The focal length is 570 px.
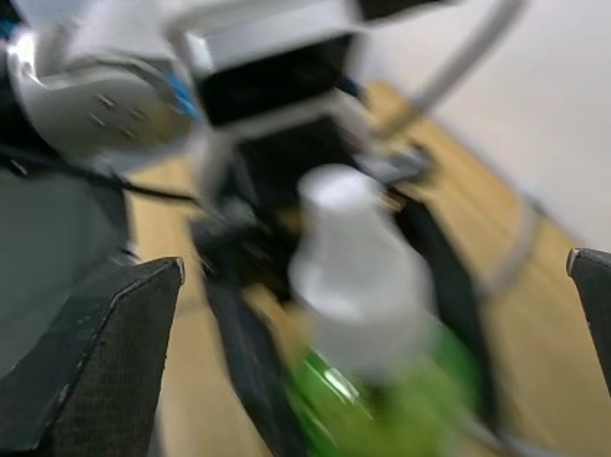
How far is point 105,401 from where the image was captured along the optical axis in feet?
0.232

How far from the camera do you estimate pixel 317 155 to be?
175 mm

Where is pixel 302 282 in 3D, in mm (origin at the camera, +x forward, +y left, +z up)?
(145, 1, -14)

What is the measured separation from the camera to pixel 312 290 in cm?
13.7

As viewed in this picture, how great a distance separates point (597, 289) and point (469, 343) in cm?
6.6

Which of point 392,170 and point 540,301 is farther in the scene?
point 540,301

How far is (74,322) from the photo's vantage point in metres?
0.075

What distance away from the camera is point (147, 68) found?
9.22 inches

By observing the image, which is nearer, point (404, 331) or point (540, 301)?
point (404, 331)

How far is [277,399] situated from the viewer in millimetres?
147

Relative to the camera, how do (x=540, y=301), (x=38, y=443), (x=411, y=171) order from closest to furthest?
1. (x=38, y=443)
2. (x=411, y=171)
3. (x=540, y=301)

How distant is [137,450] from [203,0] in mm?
96

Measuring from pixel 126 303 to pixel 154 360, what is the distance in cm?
1.3

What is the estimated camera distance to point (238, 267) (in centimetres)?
18.1

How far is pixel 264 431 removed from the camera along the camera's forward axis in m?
0.145

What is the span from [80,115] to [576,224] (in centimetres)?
35.1

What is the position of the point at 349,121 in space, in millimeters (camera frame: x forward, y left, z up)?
(181, -14, 34)

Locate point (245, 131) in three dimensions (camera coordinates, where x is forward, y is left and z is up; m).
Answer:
(0.172, 0.018, 0.029)

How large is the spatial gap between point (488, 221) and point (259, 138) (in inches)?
12.97

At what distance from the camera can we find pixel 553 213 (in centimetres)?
44.1

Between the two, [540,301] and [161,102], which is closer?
[161,102]

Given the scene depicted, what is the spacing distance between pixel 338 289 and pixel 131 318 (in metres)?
0.061

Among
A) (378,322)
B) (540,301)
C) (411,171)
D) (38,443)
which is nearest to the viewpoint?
(38,443)
